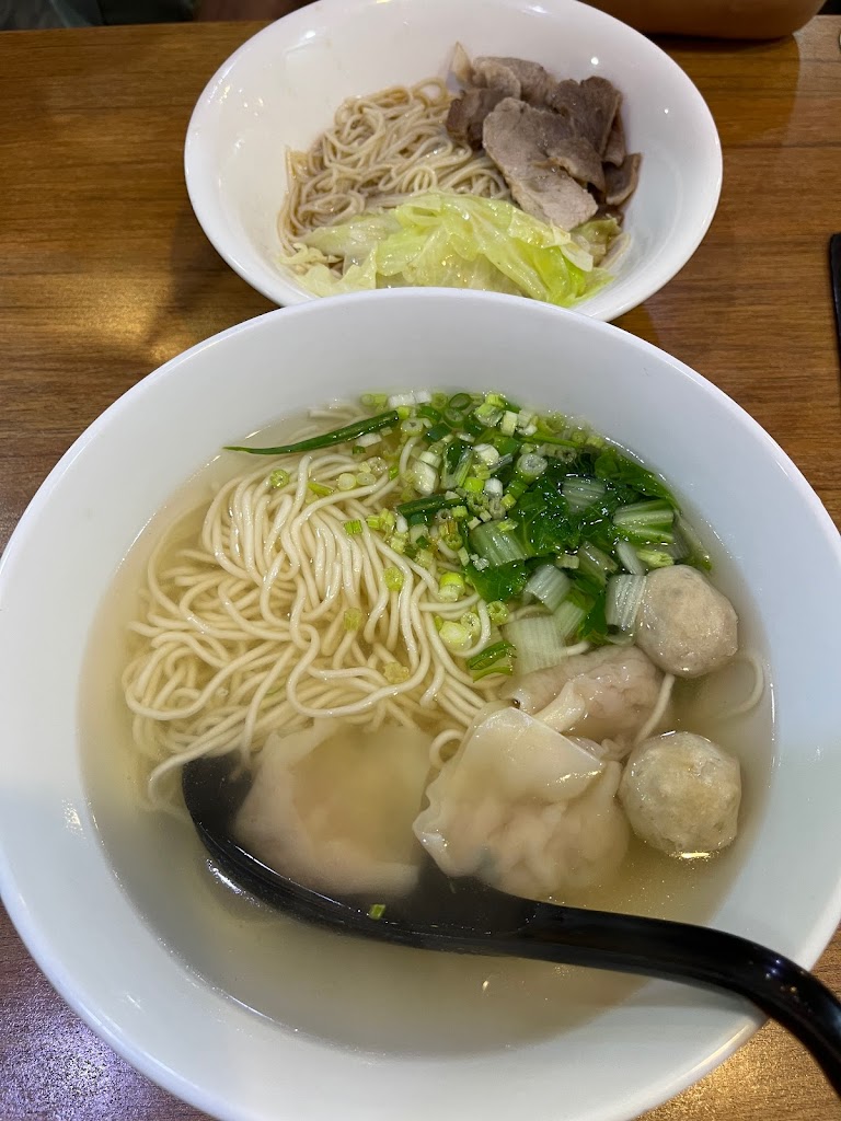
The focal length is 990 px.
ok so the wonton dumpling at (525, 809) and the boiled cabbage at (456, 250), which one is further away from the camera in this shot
boiled cabbage
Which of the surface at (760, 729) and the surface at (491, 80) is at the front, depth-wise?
surface at (760, 729)
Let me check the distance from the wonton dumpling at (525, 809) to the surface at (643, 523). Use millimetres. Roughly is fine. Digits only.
77
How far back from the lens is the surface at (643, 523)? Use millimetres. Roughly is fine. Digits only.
249
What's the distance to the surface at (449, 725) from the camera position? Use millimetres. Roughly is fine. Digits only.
246
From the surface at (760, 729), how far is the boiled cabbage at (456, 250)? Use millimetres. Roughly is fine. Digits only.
177
